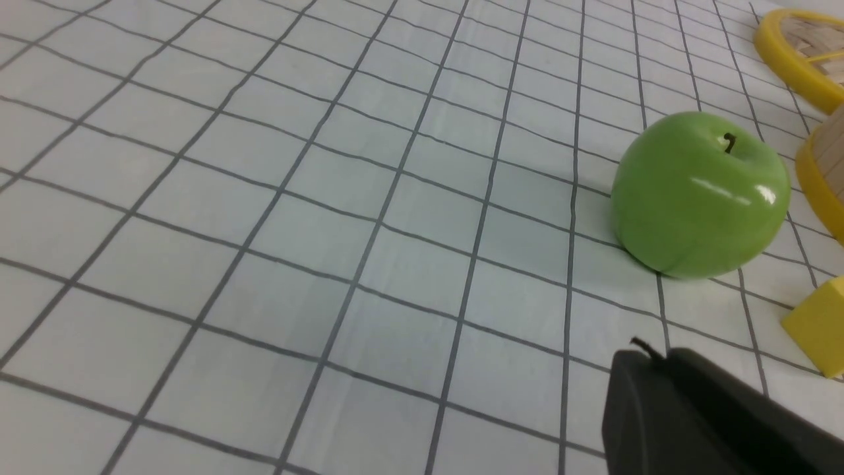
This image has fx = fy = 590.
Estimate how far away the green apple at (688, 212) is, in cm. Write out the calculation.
Physical size ≈ 7.6 cm
Opposite edges: (656, 270), (738, 127)
Apparent size = √((738 - 656)² + (270 - 127)²) = 165 px
Depth = focal length · physical size / apparent size = 590 · 7.6 / 165 = 27.2 cm
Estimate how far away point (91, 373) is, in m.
0.197
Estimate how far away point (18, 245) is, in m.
0.220
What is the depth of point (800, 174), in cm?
40.8
